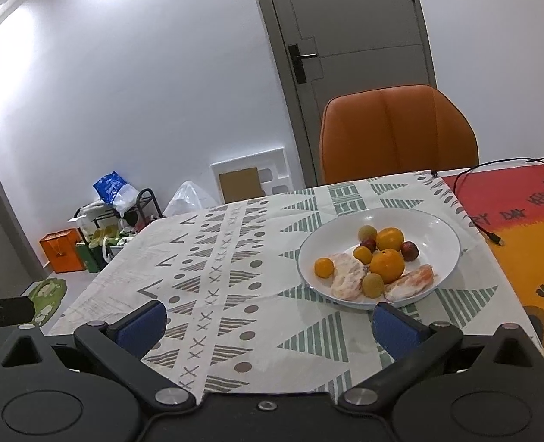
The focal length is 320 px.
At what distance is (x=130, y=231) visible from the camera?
1.926m

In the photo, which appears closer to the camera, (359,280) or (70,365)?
(70,365)

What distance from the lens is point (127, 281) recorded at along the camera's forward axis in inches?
20.38

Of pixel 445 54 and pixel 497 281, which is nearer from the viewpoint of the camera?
pixel 497 281

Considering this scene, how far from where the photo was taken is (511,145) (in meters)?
0.964

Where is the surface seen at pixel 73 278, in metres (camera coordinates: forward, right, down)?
(2.215, -1.596, 0.458)

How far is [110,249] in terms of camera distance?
1825mm

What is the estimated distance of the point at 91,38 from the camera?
1.600 meters

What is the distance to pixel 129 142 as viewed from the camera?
6.293ft

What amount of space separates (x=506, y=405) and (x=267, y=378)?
0.908ft

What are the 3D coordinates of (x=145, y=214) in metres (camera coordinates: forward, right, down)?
(2.043, -0.843, -0.047)

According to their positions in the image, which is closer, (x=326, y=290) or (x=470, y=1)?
(x=326, y=290)

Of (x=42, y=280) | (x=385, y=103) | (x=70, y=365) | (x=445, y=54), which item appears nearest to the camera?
(x=70, y=365)

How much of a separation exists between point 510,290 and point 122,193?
2089 mm

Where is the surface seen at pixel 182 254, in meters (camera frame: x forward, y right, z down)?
(0.563, -0.160, 0.061)

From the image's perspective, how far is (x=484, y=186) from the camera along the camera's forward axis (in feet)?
1.700

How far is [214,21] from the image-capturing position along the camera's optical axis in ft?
5.044

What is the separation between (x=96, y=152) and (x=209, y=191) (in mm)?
881

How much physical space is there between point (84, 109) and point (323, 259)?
6.976ft

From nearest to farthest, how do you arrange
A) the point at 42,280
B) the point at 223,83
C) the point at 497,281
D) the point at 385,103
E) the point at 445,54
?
the point at 497,281 < the point at 385,103 < the point at 445,54 < the point at 223,83 < the point at 42,280

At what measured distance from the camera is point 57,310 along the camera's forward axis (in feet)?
6.039

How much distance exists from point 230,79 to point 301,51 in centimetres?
43.0

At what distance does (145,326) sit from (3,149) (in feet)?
9.821
